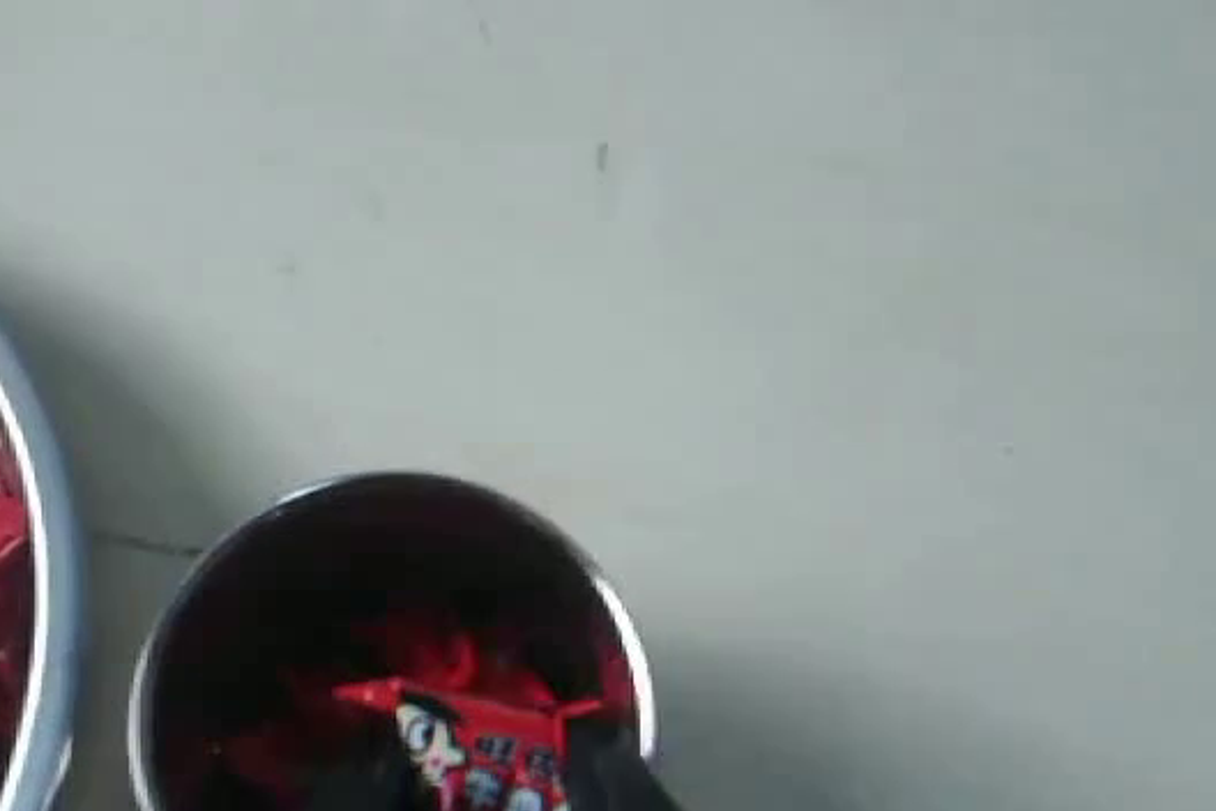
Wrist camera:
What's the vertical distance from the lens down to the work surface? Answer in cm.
22.1 centimetres
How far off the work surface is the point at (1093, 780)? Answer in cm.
0.0 centimetres
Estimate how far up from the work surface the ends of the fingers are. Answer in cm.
9.9 centimetres
